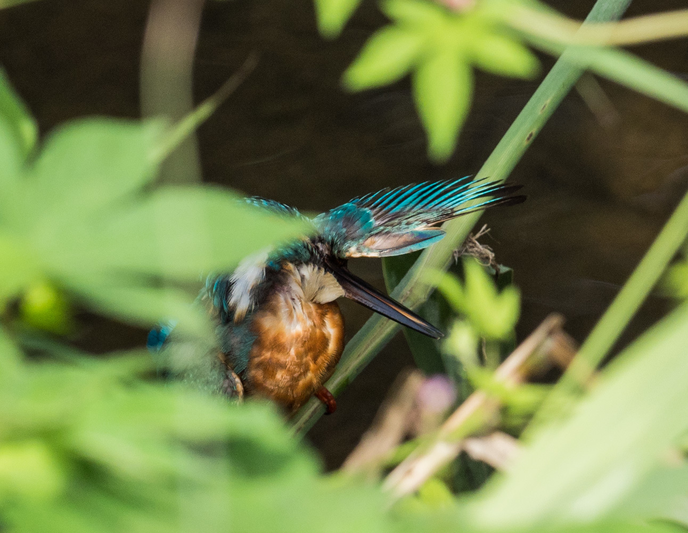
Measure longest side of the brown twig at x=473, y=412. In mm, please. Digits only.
72
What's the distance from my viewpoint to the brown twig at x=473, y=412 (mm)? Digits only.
311
